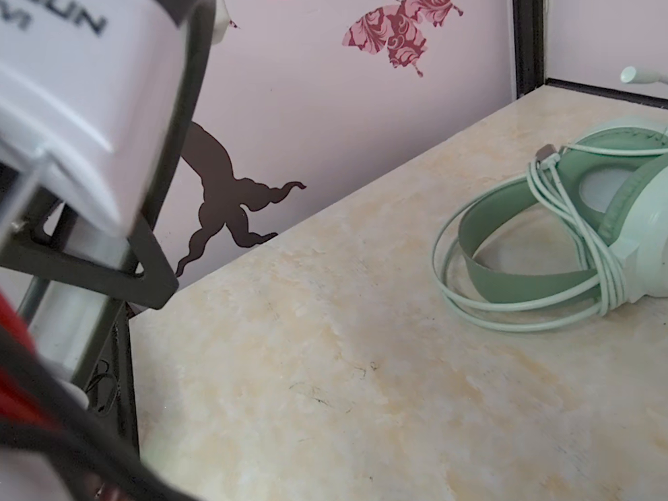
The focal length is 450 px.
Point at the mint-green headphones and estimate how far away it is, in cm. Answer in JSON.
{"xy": [656, 236], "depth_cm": 32.1}
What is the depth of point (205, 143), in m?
0.639
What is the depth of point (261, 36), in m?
0.597
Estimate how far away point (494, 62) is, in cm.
71.5
